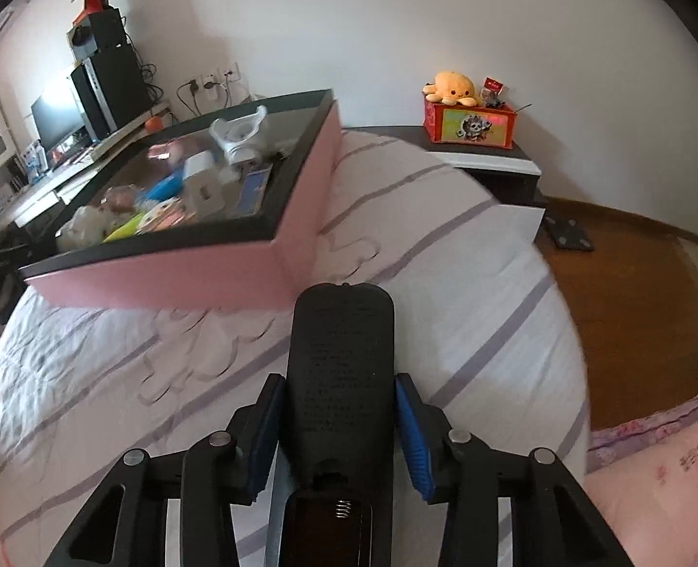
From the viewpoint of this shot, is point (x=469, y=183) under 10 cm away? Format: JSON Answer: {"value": false}
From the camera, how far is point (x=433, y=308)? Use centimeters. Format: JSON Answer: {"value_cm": 14.2}
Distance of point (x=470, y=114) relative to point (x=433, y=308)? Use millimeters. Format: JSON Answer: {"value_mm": 1033}
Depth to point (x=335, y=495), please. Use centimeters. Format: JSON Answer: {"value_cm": 7.5}
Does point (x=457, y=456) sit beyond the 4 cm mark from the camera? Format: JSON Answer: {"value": true}
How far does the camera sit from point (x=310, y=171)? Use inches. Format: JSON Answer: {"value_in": 6.8}
